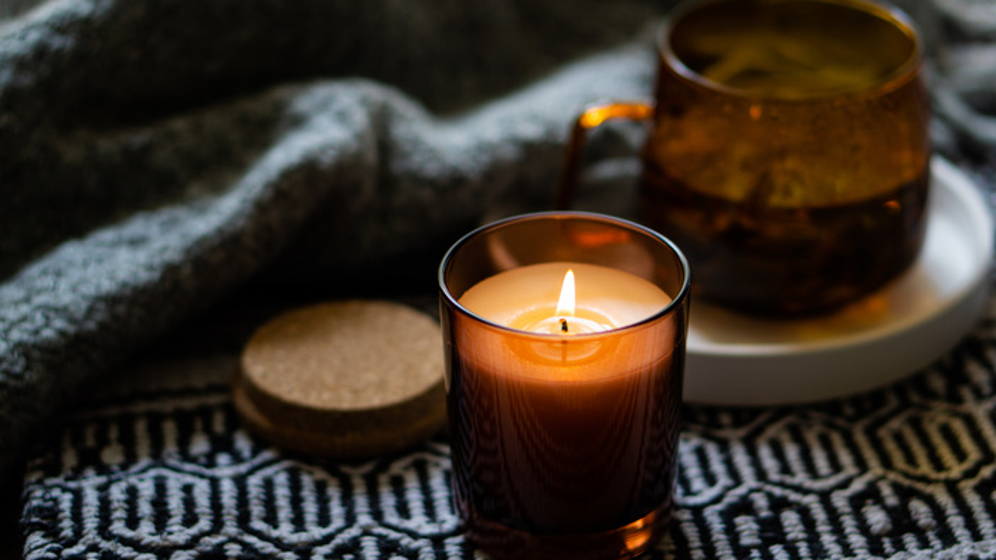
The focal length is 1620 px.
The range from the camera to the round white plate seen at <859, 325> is 601 millimetres.
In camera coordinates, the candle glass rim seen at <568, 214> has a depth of 523 millimetres.
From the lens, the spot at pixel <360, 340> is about 598 millimetres away.
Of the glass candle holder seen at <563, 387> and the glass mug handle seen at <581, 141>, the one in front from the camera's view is the glass candle holder.
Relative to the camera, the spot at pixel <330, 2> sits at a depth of 663 millimetres.
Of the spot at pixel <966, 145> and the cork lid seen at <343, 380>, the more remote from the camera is the spot at pixel <966, 145>.
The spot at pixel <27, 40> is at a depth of 593 millimetres.
